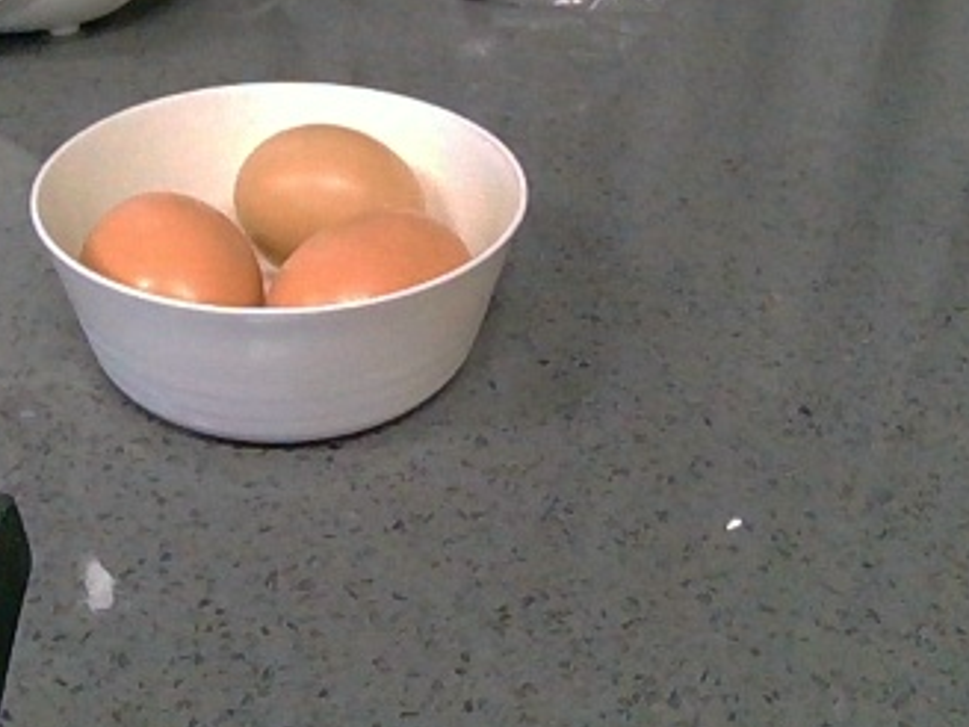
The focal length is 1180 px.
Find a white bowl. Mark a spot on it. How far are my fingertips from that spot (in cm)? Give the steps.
Where the fingertips would meet: pixel (478, 526), depth ≈ 10.0 cm
White bowl: pixel (237, 373), depth ≈ 25.0 cm
Ahead = object depth - fingertip depth = 25.0 - 10.0 = 15.0 cm
Right of the fingertips ≈ -3.9 cm
Down from the fingertips ≈ 0.1 cm
Straight-line distance = sqrt(ahead^2 + right^2 + down^2) = sqrt(15.0^2 + (-3.9)^2 + 0.1^2) = 15.5 cm
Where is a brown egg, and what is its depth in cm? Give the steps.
Location: (169, 246)
Edges: (96, 226), (257, 266)
Size in the image = sqrt((257 - 96)^2 + (266 - 226)^2) = 166 px
Real size ≈ 3.9 cm
Distance = focal length * real size / size in the image = 1180 * 3.9 / 166 = 27.7 cm
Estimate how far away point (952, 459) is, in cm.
27.5
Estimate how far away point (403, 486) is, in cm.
26.3
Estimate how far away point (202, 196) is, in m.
0.330
